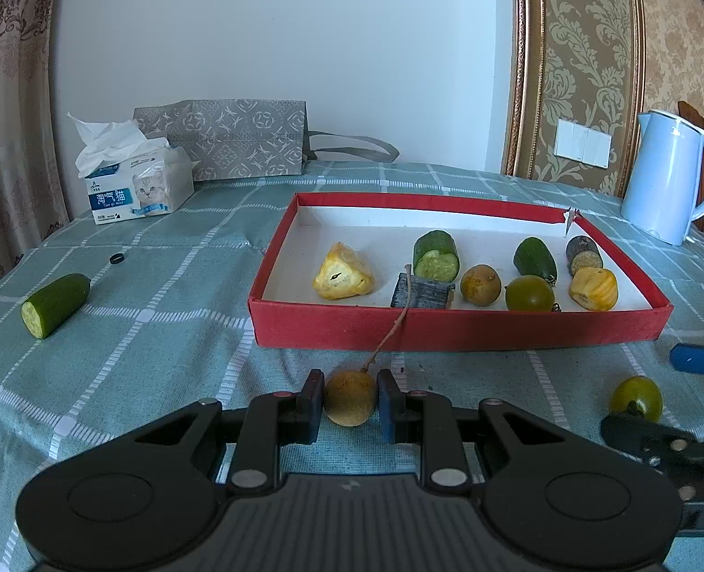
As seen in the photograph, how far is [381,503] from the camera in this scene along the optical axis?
0.175 feet

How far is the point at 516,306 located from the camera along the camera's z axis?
0.668ft

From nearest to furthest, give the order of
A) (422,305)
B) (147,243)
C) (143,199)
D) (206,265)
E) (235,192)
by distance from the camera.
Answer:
(422,305) < (206,265) < (147,243) < (143,199) < (235,192)

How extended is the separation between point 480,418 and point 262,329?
0.423 feet

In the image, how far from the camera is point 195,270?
0.876ft

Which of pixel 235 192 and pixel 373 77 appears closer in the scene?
pixel 235 192

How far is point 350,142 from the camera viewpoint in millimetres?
581

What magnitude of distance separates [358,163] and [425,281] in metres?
0.449

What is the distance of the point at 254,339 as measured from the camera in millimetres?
199

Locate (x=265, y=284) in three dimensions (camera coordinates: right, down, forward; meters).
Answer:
(-0.054, -0.001, 0.209)

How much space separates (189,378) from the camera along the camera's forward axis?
0.168 meters

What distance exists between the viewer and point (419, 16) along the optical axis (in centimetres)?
58.2

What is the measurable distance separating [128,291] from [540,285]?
31.1 centimetres

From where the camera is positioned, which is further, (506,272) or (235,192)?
(235,192)

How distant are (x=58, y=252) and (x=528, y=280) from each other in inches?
19.01

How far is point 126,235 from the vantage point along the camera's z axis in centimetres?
32.9

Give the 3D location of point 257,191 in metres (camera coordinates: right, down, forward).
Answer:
(-0.128, -0.128, 0.439)

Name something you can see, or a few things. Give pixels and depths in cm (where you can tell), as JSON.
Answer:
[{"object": "grey bag", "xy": [226, 139], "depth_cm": 45.9}, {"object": "small black ring", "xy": [117, 257]}, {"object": "pale blue kettle", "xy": [668, 175]}, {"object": "red tray", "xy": [454, 326], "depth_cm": 17.7}, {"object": "green tomato", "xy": [530, 293], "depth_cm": 19.9}, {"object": "brown longan", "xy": [351, 398], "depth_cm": 13.0}]
